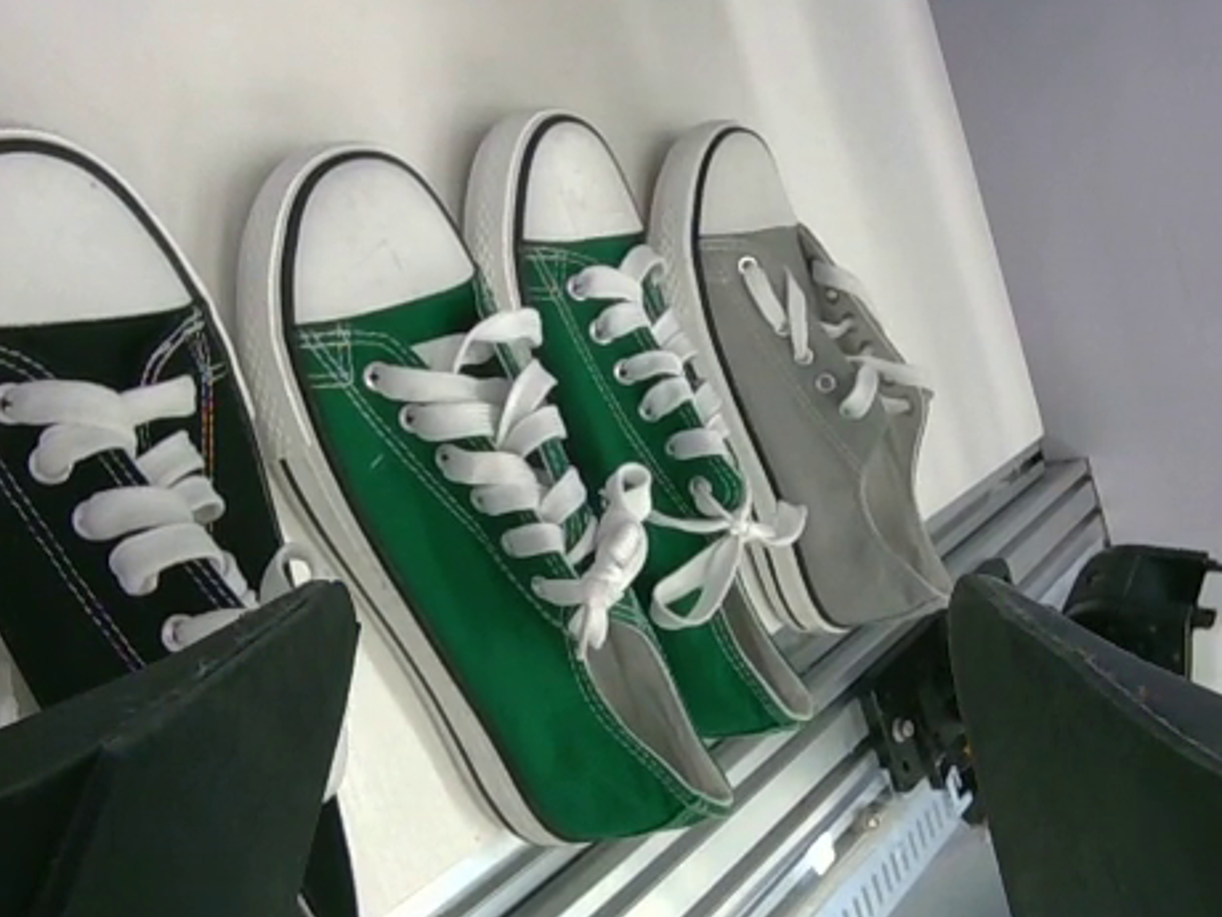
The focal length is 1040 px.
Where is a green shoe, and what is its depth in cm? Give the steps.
Position in the image: (410, 423)
Opposite edges: (271, 178), (684, 823)
Apparent size = √((684 - 271)² + (823 - 178)²) = 766 px
Real size ≈ 24.9 cm
Distance from the camera = focal length × real size / apparent size = 1040 × 24.9 / 766 = 33.8 cm
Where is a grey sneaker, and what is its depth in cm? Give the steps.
Position in the image: (824, 405)
Opposite edges: (733, 125), (884, 619)
Apparent size = √((884 - 733)² + (619 - 125)²) = 517 px
Real size ≈ 24.3 cm
Distance from the camera = focal length × real size / apparent size = 1040 × 24.3 / 517 = 48.9 cm
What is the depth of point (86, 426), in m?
0.239
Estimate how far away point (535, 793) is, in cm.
35.3
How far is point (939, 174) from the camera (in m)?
0.733
